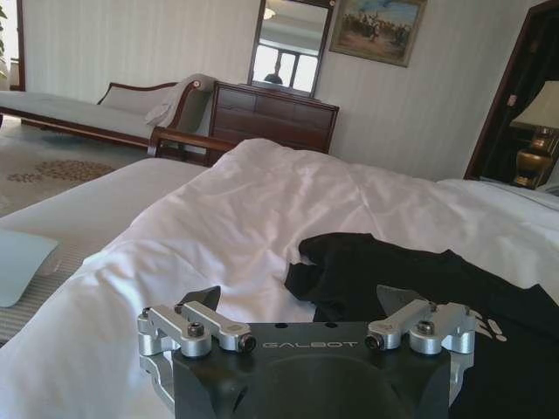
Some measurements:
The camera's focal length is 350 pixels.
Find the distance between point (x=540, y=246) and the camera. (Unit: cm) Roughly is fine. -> Its depth is about 95 centimetres.
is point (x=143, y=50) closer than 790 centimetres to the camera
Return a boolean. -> True
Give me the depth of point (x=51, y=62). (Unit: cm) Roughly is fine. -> About 356 centimetres from the camera.
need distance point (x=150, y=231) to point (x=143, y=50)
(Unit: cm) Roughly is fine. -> Estimated: 364 centimetres.
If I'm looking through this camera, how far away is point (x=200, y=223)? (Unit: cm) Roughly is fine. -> 57 centimetres, roughly.
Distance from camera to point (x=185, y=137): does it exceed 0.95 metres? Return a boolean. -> True
